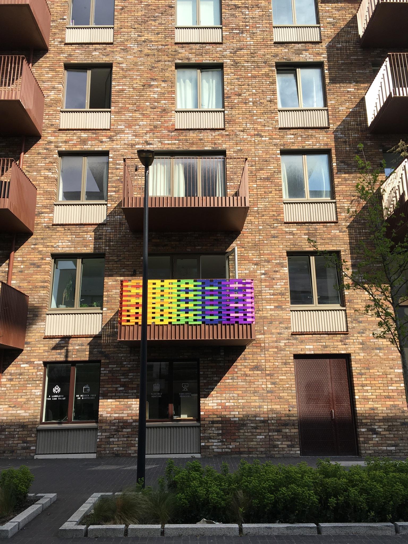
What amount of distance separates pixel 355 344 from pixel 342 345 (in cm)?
41

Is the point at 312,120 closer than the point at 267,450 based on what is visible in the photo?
No

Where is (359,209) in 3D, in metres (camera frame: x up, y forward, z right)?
(2.14, 15.31, 5.33)

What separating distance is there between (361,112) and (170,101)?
6.94m

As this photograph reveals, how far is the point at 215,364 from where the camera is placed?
14016 mm

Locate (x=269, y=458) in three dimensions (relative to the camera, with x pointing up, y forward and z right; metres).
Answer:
(-5.53, 13.22, 1.95)

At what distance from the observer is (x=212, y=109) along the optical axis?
53.3 ft

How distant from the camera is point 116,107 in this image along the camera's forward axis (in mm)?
16203

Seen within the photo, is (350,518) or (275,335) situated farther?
(275,335)

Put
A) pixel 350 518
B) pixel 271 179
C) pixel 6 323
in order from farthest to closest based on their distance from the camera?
pixel 271 179 → pixel 6 323 → pixel 350 518

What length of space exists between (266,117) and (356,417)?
10.6 meters

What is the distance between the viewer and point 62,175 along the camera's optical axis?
15.9 m

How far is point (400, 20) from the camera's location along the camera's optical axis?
15648mm

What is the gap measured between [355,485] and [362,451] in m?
6.49

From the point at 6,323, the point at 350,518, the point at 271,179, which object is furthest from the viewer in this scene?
the point at 271,179

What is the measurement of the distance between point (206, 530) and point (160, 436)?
264 inches

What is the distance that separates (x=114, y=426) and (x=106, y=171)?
8.64 meters

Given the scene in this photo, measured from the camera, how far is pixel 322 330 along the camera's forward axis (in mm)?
14383

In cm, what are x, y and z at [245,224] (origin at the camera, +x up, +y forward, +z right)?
(161, 1520, 141)

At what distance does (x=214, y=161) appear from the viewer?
605 inches

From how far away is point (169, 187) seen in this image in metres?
15.1

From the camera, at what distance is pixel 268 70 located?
54.4 feet

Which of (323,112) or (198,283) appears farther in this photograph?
(323,112)
